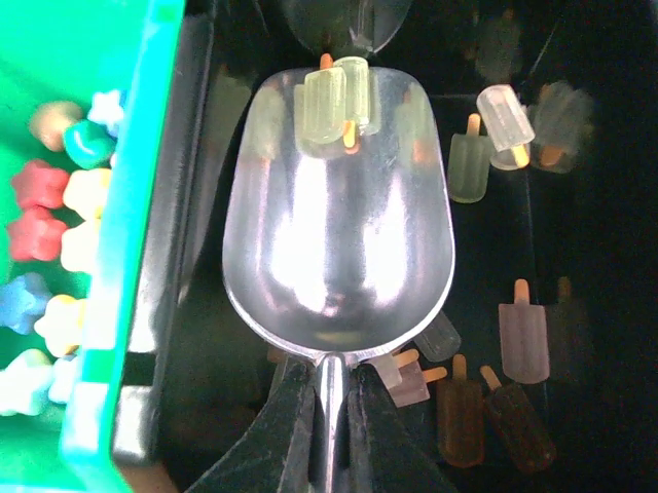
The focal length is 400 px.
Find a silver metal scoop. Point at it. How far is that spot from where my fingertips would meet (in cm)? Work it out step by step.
Where the fingertips would meet: at (334, 388), depth ≈ 9.5 cm
Silver metal scoop: at (339, 259), depth ≈ 11.1 cm
Forward = object depth - fingertip depth = 11.1 - 9.5 = 1.6 cm
Right of the fingertips ≈ 0.2 cm
Down from the fingertips ≈ -3.0 cm
Distance = √(forward² + right² + down²) = √(1.6² + 0.2² + (-3.0)²) = 3.4 cm
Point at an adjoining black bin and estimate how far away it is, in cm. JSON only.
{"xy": [583, 225], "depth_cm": 11.8}
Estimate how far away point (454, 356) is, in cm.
14.3
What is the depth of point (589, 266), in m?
0.115
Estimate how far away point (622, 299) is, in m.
0.101
